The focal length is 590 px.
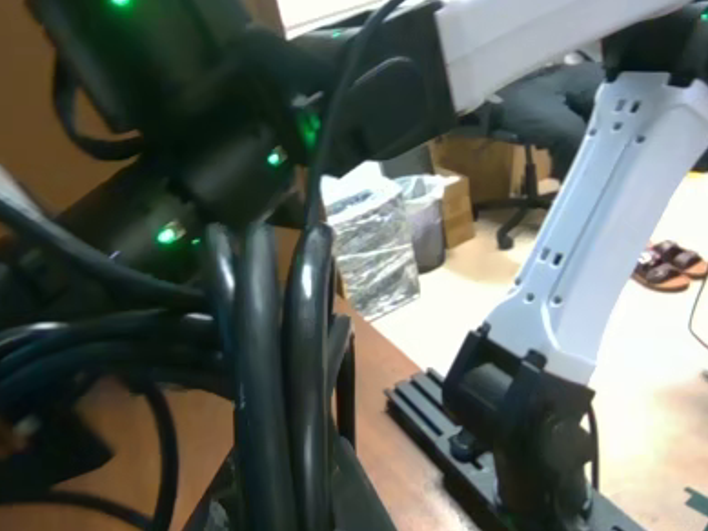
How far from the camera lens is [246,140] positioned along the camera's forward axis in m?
0.245

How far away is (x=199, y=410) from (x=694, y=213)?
7.601 ft

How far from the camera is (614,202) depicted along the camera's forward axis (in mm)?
370

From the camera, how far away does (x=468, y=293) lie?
231.4 cm

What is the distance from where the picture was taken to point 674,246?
2.209m

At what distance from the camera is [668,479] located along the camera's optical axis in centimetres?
147.2

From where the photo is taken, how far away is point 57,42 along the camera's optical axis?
0.674ft

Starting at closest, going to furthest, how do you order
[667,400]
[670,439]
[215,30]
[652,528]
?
[215,30], [652,528], [670,439], [667,400]

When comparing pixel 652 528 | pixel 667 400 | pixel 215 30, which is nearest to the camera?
pixel 215 30

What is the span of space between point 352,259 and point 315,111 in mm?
1982

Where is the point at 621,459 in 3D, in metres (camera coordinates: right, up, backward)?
(0.671, -0.490, -1.551)

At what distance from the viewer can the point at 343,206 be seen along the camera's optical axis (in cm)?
223.5

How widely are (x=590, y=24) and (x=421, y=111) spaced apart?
0.110m

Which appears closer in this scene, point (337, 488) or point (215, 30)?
point (337, 488)

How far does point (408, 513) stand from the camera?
1.682 feet

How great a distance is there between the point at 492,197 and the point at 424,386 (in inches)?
91.17

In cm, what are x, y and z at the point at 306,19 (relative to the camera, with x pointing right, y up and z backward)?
(-18.6, 95.2, -226.0)

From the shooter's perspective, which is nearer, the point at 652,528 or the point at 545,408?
the point at 545,408

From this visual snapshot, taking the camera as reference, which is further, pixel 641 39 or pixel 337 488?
pixel 641 39

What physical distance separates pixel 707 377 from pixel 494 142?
53.50 inches

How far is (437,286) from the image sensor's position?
242.2 centimetres

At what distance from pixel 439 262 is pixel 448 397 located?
2146 millimetres

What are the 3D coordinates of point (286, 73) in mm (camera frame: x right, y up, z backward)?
(-28, 80, -243)
